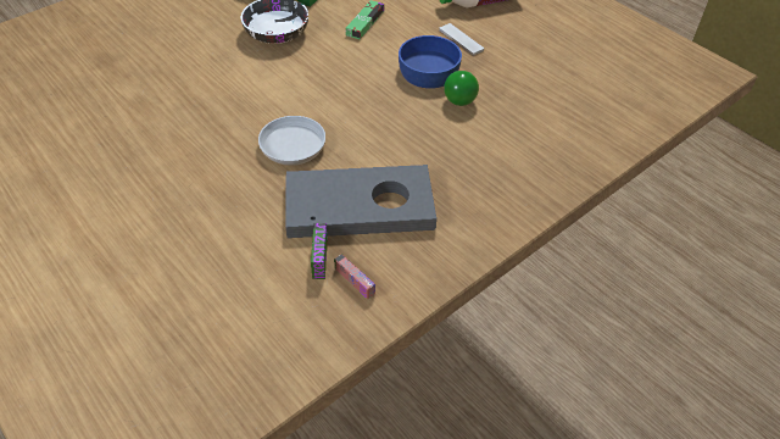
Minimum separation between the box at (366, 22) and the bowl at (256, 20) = 0.054 metres
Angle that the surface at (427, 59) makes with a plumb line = 90°
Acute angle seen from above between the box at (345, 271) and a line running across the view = 48°
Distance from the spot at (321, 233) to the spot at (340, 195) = 0.068 metres
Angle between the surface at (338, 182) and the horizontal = 0°
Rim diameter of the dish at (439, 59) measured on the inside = 0.081 metres
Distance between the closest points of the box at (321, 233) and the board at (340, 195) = 0.005 metres
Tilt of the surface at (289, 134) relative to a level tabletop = 0°
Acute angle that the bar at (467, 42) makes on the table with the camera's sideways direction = 53°
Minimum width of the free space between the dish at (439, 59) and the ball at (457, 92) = 0.011 metres
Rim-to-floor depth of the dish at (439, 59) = 0.023 metres
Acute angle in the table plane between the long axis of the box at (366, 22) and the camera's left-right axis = 65°
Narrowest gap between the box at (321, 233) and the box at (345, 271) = 0.009 metres
